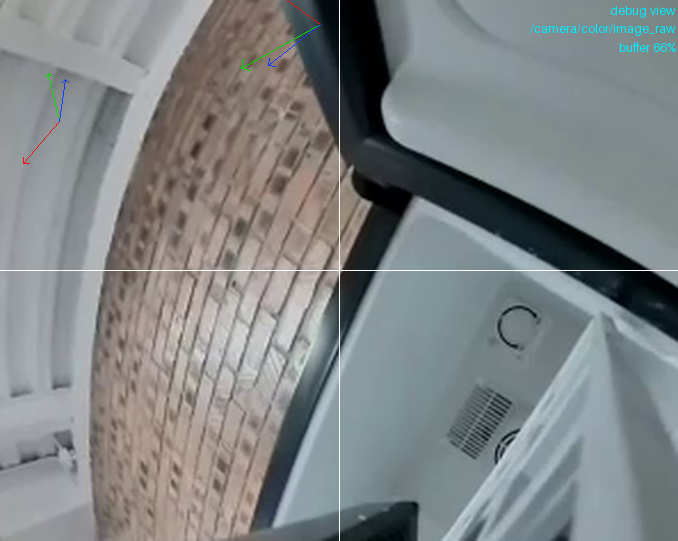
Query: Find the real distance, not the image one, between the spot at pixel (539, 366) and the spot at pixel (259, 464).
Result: about 696 mm
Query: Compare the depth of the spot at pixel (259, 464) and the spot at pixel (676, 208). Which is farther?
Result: the spot at pixel (259, 464)
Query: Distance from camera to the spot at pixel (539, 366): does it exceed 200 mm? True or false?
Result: true
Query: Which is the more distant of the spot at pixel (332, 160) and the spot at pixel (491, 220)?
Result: the spot at pixel (332, 160)
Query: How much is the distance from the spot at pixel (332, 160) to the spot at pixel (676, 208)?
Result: about 672 mm
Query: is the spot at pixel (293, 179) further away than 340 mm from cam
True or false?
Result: true
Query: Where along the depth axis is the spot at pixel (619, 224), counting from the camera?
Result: about 58 mm
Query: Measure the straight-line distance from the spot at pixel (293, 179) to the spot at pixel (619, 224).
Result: about 722 mm
